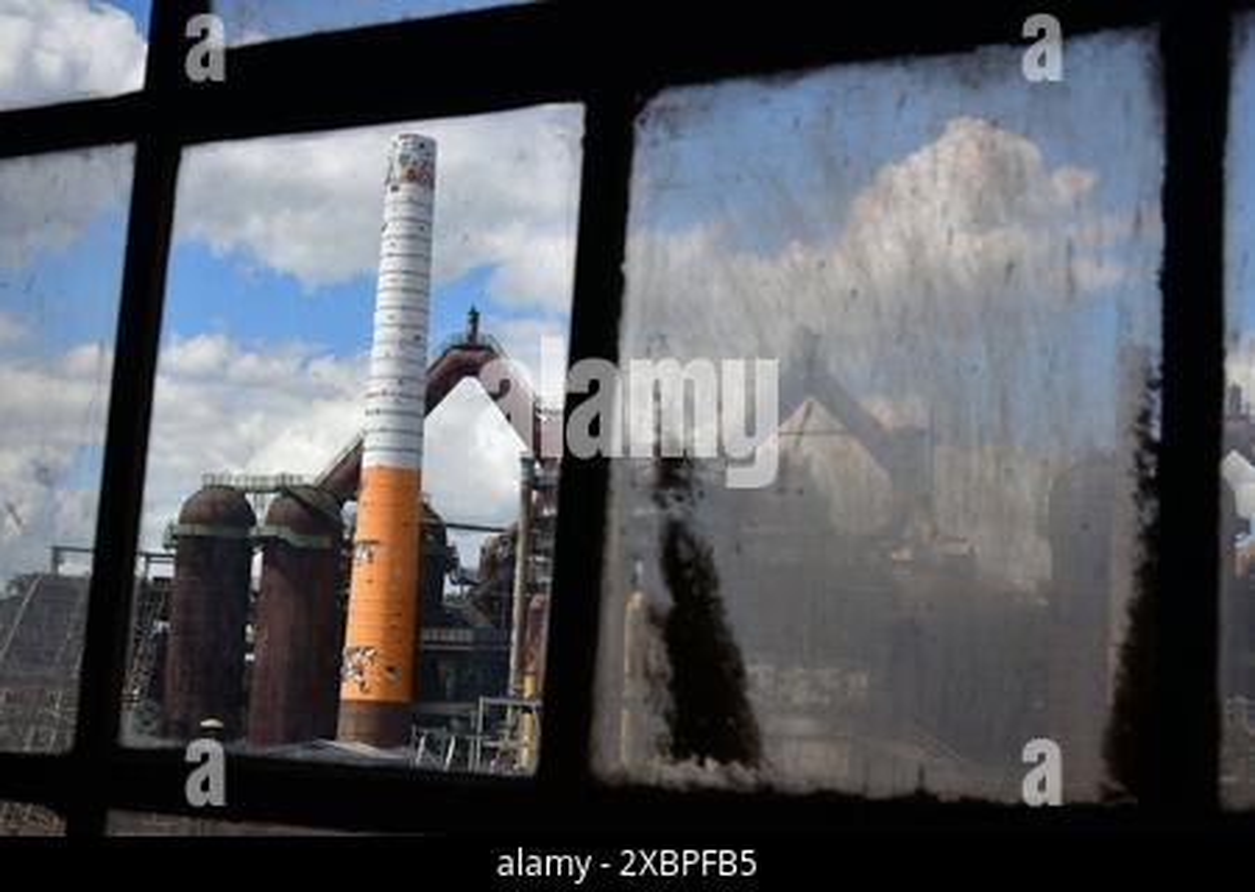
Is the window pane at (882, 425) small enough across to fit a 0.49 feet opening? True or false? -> False
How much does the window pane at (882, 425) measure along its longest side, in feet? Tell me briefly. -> around 1.5 feet
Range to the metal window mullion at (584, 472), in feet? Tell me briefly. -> Close to 4.1 feet.
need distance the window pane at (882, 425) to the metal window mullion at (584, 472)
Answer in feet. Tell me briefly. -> 0.6 feet
